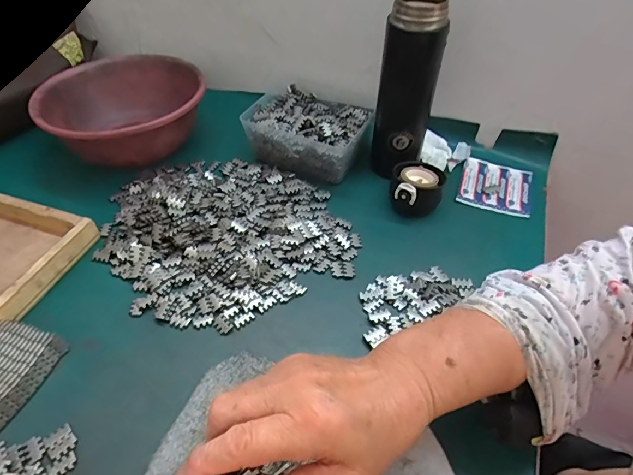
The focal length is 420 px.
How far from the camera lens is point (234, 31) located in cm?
63.3

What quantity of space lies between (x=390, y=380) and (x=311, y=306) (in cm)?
16.8

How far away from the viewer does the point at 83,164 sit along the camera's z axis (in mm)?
569

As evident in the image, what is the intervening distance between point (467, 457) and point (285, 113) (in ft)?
1.471

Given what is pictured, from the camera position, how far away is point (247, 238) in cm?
47.4

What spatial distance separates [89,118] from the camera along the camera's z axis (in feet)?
1.999

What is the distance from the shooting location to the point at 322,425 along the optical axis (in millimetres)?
221

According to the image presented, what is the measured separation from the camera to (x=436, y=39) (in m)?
0.433

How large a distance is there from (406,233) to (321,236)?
0.106 meters

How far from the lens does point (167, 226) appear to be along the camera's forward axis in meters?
0.463

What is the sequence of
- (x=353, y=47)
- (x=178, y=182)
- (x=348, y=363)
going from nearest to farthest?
(x=348, y=363) < (x=178, y=182) < (x=353, y=47)

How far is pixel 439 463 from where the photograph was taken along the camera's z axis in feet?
1.026

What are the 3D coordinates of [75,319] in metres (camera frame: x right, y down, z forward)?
(-0.234, 0.079, 0.412)

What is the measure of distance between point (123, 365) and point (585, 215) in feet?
2.127

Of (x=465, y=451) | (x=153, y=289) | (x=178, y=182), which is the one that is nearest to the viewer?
(x=465, y=451)

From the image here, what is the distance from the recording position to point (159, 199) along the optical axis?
488mm

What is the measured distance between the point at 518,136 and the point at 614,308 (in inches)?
13.49

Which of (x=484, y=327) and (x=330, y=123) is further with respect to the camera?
(x=330, y=123)

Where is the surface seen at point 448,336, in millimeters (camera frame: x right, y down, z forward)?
(87, 65, 281)

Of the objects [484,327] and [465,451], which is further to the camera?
[465,451]

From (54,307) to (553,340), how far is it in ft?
1.441

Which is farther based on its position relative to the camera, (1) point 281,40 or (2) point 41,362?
(1) point 281,40

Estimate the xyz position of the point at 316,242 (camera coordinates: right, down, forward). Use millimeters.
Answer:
(0, 6, 470)
